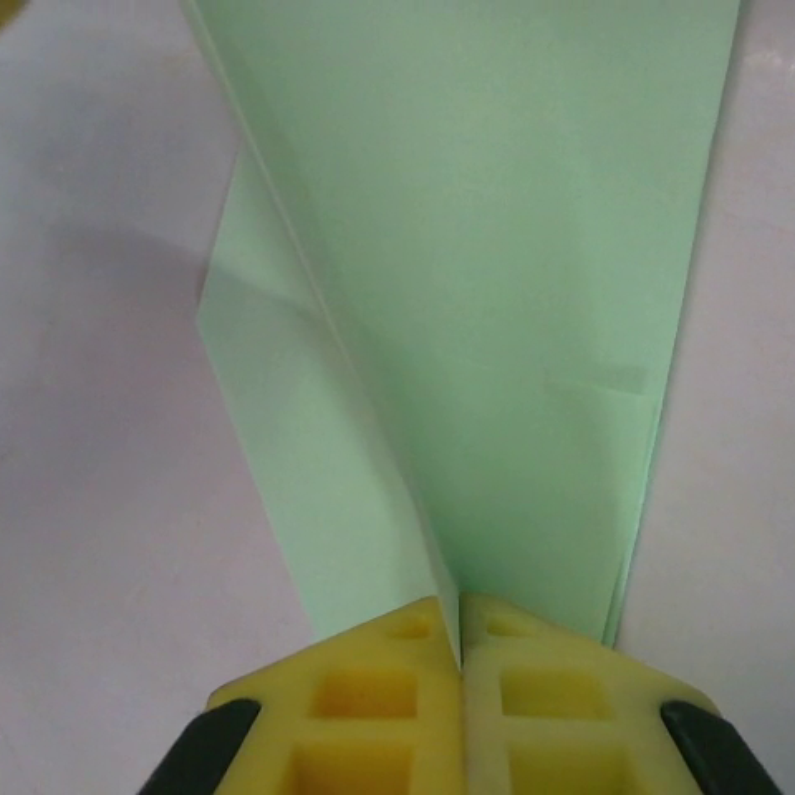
the sheet located at (489, 282) lateral offset from jaws: 0.4 centimetres right
fingers-to-sheet located at (489, 282) vertical offset, gripper frame: 4.3 centimetres up
range to the sheet located at (489, 282): 10.1 centimetres
